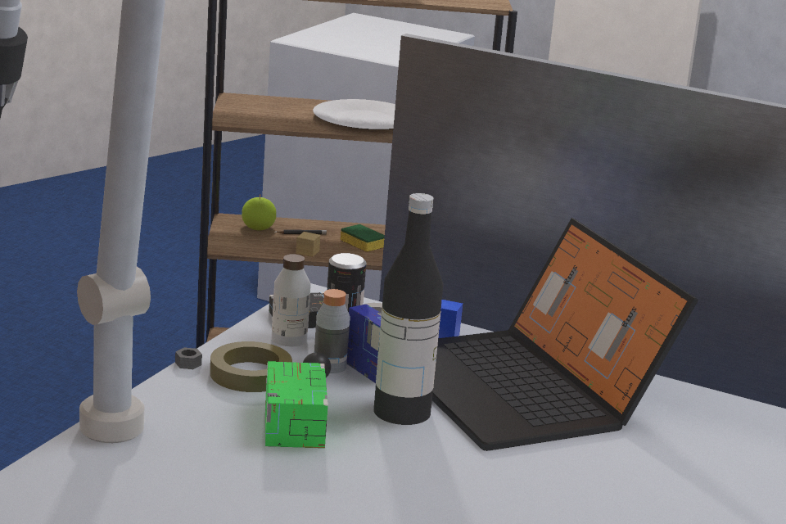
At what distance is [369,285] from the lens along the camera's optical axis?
449.1cm

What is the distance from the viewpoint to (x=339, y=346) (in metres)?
2.13

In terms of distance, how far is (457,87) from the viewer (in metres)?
2.58

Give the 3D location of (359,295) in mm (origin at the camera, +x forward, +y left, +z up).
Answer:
(2189, 48, -48)

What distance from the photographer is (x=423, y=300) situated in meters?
1.96

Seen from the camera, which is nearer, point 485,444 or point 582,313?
point 485,444

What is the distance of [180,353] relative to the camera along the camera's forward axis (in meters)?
2.13

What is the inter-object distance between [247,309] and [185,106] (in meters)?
1.56

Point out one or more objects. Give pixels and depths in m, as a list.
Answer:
- box (295,404): 1.917 m

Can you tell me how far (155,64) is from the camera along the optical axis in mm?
1734

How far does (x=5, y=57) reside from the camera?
1.99m

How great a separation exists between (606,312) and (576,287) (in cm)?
8.3

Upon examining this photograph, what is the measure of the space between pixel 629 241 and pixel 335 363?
0.63 meters

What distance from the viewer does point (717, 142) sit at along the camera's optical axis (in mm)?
2411

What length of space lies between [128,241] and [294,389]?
293 millimetres

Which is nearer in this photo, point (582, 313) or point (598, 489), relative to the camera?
point (598, 489)

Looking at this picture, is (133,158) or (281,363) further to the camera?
(281,363)

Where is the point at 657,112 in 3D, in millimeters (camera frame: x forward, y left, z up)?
(2441, -416, 235)
